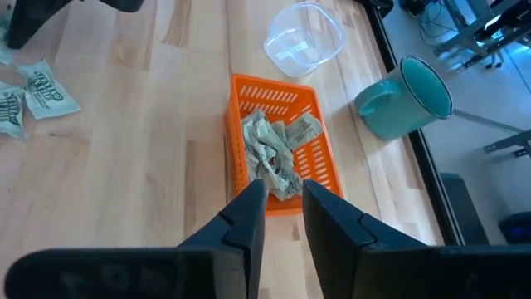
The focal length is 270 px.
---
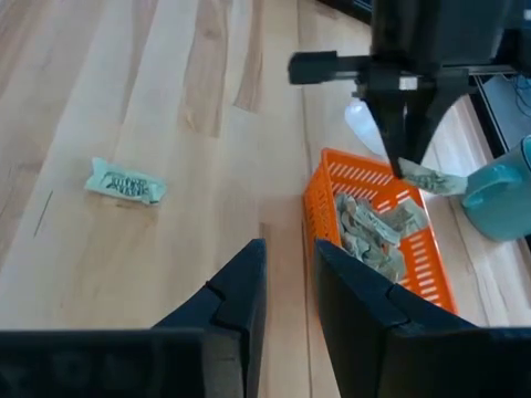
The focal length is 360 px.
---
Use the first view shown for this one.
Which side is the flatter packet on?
left
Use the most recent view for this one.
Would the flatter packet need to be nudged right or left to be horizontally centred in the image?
right
